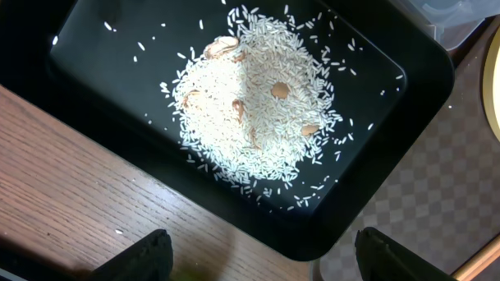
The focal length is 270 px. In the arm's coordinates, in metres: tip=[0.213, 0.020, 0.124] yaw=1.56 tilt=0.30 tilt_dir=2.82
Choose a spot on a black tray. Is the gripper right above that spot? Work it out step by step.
Black tray: at (109, 83)
Spot straight below the gripper: (246, 161)
Offset right in the image ≈ -0.106 m
Offset up in the image ≈ 0.063 m
Image right, in the arm's axes = (cos(yaw), sin(yaw)) = (cos(1.56), sin(1.56)) = (0.011, 1.000)
Image up, in the arm's axes = (-sin(yaw), cos(yaw)) = (-1.000, 0.011)
Move = offset right * image right + offset up * image up = -0.106 * (0.011, 1.000) + 0.063 * (-1.000, 0.011) = (-0.064, -0.105) m
Target = tip + move = (0.213, 0.020) + (-0.064, -0.105) = (0.149, -0.085) m
Length of the move = sqrt((-0.064)^2 + (-0.105)^2) = 0.123 m
Lined up (within 0.02 m)? 0.123 >= 0.02, so no
